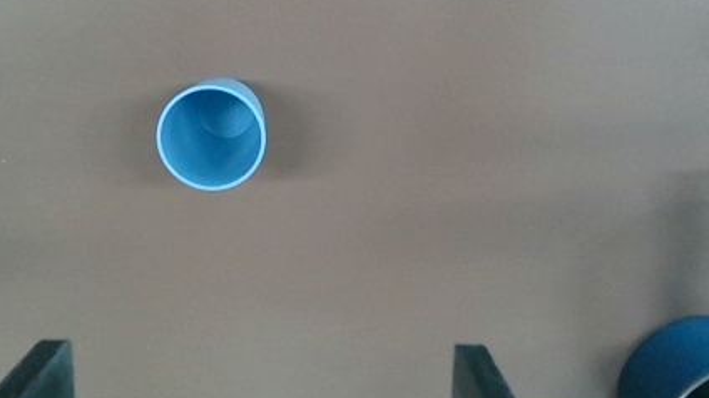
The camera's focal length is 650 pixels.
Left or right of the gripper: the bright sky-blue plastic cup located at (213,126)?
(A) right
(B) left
(B)
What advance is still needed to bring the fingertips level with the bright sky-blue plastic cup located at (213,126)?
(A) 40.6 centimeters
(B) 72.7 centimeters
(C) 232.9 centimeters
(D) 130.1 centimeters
(A)
